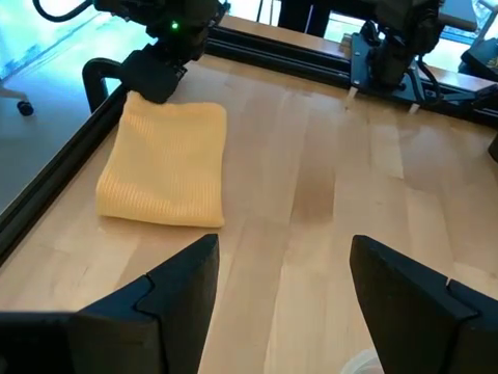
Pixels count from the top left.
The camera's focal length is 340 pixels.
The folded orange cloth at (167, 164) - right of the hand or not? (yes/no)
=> no
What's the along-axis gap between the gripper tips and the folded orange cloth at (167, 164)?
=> Approx. 9.9 in.
